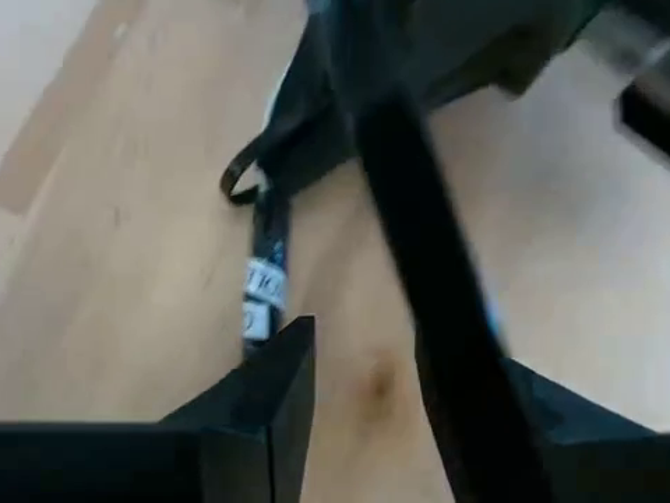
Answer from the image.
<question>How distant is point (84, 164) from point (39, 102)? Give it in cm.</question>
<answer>2.6 cm</answer>
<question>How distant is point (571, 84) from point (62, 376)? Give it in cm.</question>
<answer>19.6 cm</answer>
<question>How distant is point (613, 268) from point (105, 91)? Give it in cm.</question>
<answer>17.9 cm</answer>
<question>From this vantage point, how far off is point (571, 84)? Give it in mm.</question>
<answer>168 mm</answer>
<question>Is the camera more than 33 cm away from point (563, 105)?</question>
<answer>No</answer>
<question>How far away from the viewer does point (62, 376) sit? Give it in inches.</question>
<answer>5.0 in</answer>
